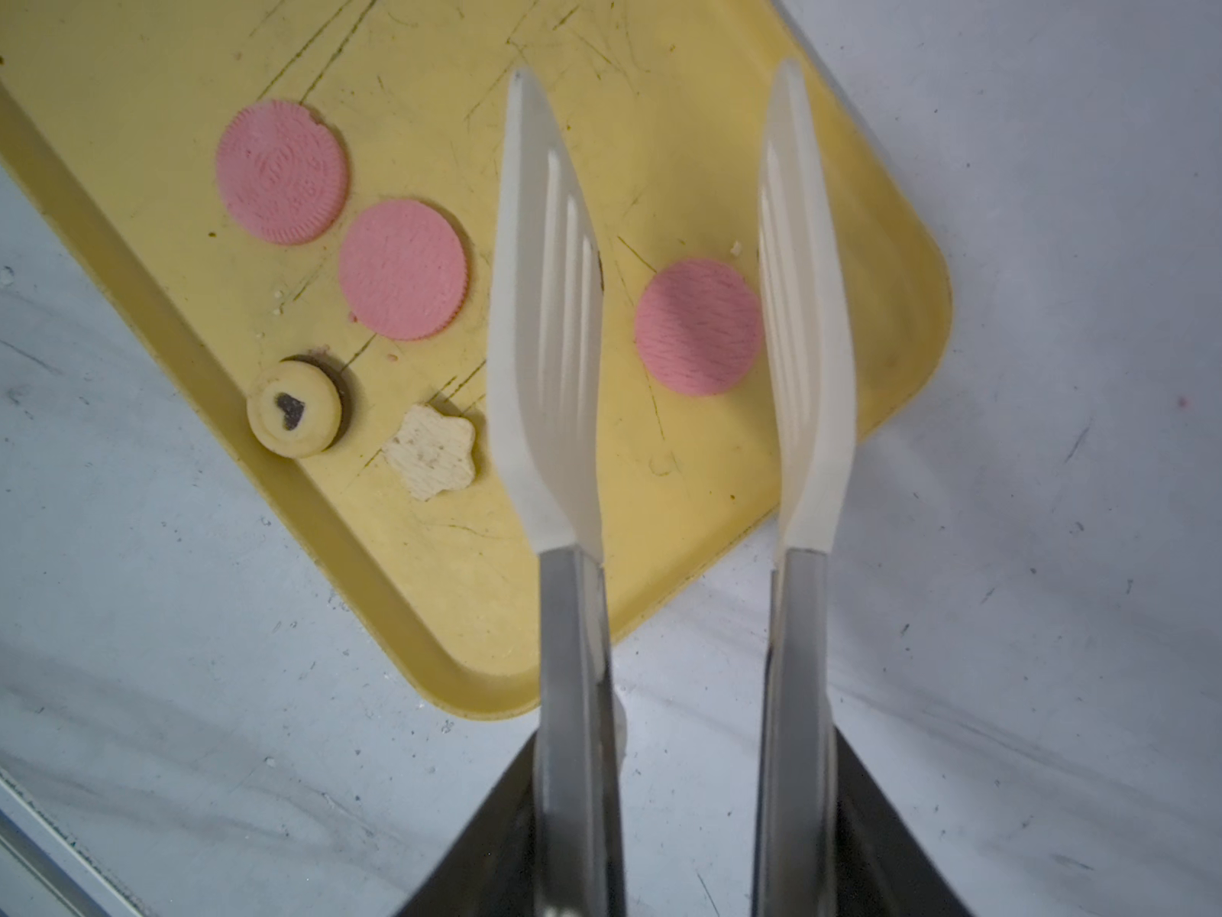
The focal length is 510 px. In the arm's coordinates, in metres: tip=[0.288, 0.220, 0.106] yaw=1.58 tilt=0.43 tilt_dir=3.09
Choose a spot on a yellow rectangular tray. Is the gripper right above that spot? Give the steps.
Yellow rectangular tray: at (112, 87)
Spot straight below the gripper: (681, 600)
Gap right in the picture ≈ -0.195 m
Gap up in the picture ≈ 0.164 m
Picture right, in the arm's axes = (cos(yaw), sin(yaw)) = (cos(1.58), sin(1.58)) = (-0.009, 1.000)
Picture up, in the arm's axes = (-sin(yaw), cos(yaw)) = (-1.000, -0.009)
Move = gap right × picture right + gap up × picture up = -0.195 × (-0.009, 1.000) + 0.164 × (-1.000, -0.009) = (-0.162, -0.196) m
Target = tip + move = (0.288, 0.220) + (-0.162, -0.196) = (0.126, 0.024) m
Distance to move = √((-0.162)² + (-0.196)²) = 0.254 m
Lined up (within 0.02 m)? 0.254 ≥ 0.02, so no
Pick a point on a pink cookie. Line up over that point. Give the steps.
Pink cookie: at (280, 157)
Spot straight below the gripper: (681, 600)
Gap right in the picture ≈ -0.135 m
Gap up in the picture ≈ 0.140 m
Picture right, in the arm's axes = (cos(yaw), sin(yaw)) = (cos(1.58), sin(1.58)) = (-0.009, 1.000)
Picture up, in the arm's axes = (-sin(yaw), cos(yaw)) = (-1.000, -0.009)
Move = gap right × picture right + gap up × picture up = -0.135 × (-0.009, 1.000) + 0.140 × (-1.000, -0.009) = (-0.139, -0.136) m
Target = tip + move = (0.288, 0.220) + (-0.139, -0.136) = (0.149, 0.084) m
Distance to move = √((-0.139)² + (-0.136)²) = 0.194 m
Already lined up (within 0.02 m)? 0.194 ≥ 0.02, so no
